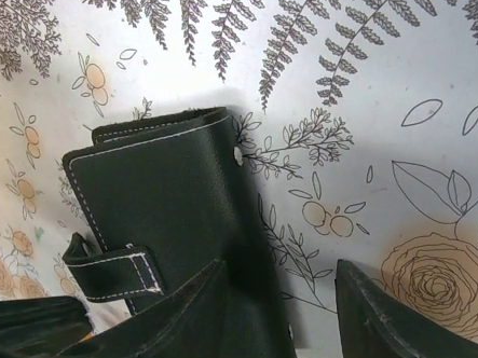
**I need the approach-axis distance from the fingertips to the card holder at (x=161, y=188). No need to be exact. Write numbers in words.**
two centimetres

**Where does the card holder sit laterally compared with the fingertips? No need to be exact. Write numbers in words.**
four centimetres left

